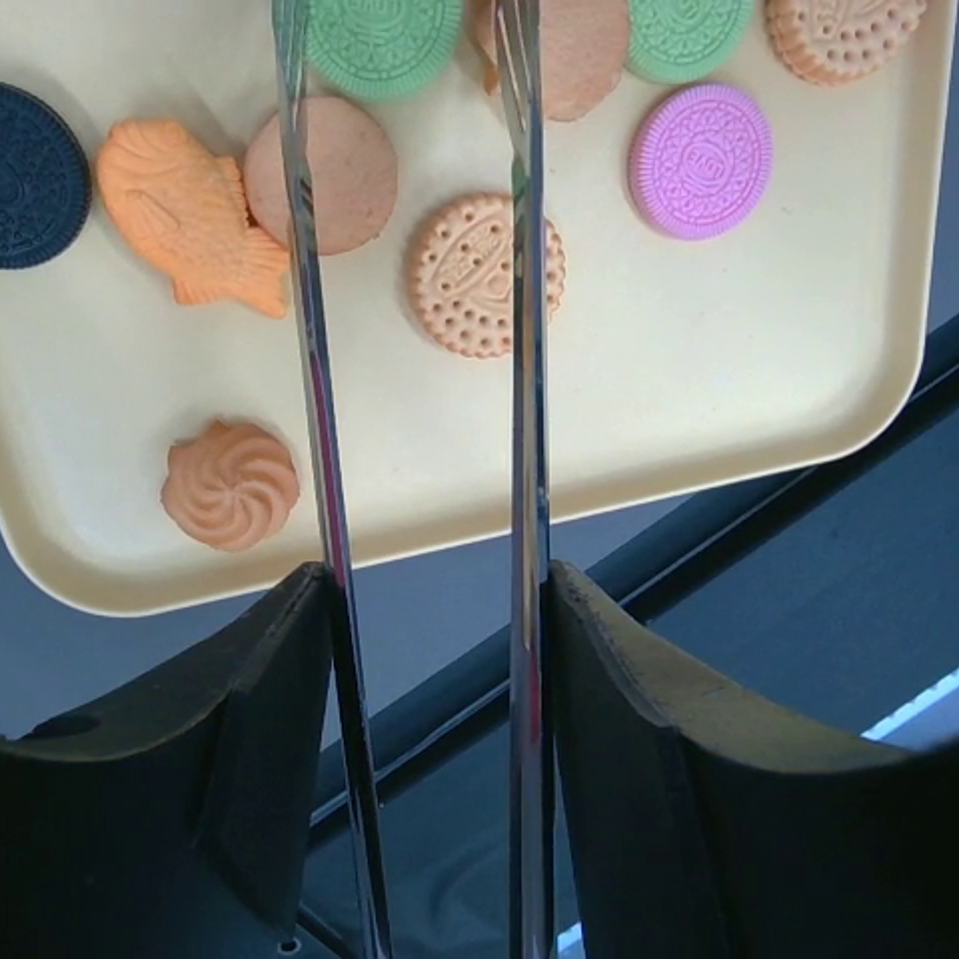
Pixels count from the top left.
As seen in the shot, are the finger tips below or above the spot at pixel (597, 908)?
In the shot, the finger tips are above the spot at pixel (597, 908).
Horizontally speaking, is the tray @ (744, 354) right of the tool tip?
yes
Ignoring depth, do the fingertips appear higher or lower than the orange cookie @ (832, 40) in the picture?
In the picture, the fingertips appear lower than the orange cookie @ (832, 40).
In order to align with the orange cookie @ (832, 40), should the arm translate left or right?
Looks like right.
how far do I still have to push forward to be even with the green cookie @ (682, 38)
About 15.8 cm.
